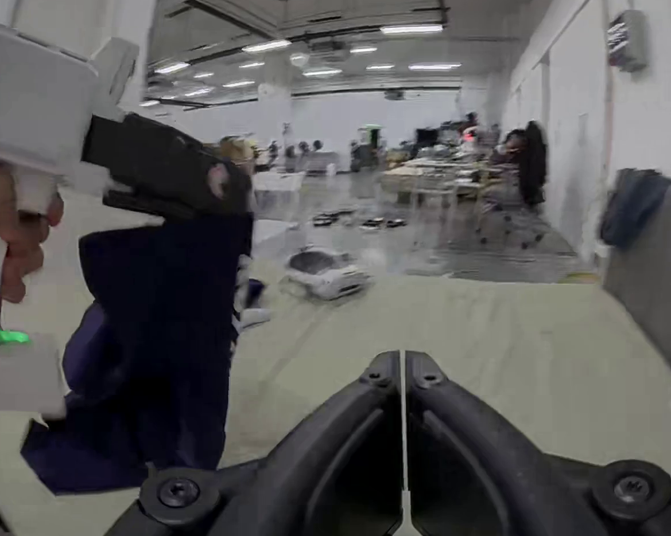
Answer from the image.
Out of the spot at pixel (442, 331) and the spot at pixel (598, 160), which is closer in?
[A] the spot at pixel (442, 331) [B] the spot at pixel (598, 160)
[A] the spot at pixel (442, 331)
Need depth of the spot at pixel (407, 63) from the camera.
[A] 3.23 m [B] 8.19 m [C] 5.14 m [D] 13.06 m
[C] 5.14 m
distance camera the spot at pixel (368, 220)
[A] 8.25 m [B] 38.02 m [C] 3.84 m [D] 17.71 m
[C] 3.84 m
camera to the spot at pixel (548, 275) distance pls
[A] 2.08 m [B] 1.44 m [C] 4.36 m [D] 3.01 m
[A] 2.08 m
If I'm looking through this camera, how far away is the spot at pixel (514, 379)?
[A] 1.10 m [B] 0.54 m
[B] 0.54 m
